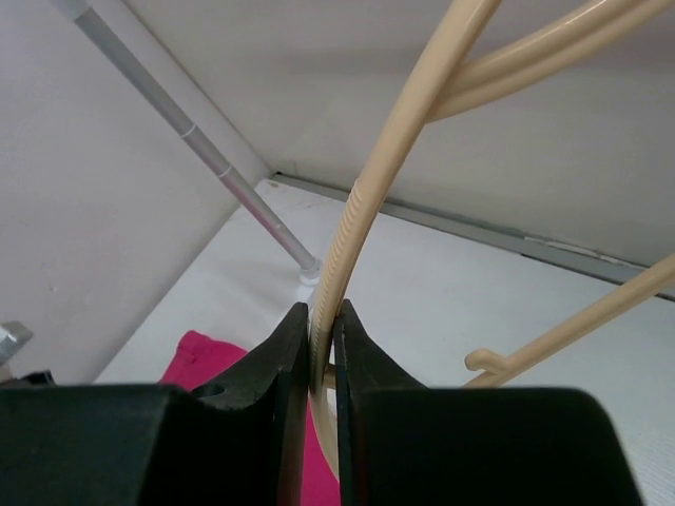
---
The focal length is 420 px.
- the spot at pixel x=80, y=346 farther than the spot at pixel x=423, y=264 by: 21.4 centimeters
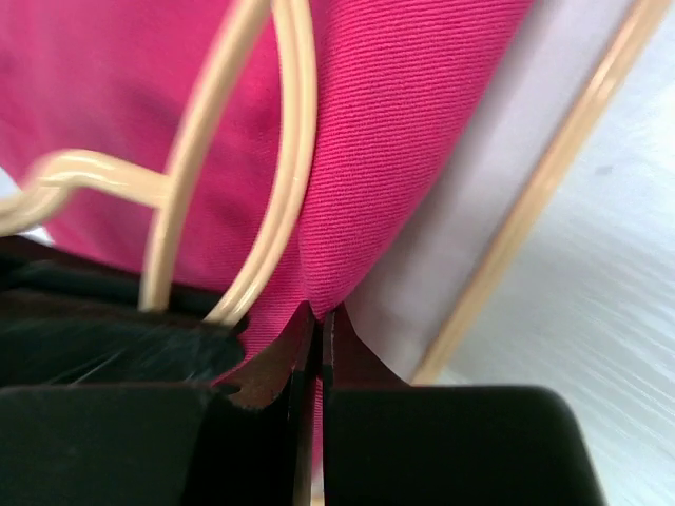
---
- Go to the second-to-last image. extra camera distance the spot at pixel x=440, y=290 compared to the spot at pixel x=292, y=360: 46.7 centimeters
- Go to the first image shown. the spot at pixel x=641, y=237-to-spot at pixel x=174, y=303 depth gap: 40.5 centimeters
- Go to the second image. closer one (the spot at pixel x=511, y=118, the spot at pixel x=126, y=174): the spot at pixel x=126, y=174
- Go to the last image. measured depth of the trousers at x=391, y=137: 11.5 centimeters
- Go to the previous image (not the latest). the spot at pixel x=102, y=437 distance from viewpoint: 3.1 centimeters
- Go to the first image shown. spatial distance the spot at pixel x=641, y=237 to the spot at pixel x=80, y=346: 93.0 centimeters
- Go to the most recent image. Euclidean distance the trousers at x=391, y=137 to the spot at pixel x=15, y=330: 11.3 centimeters
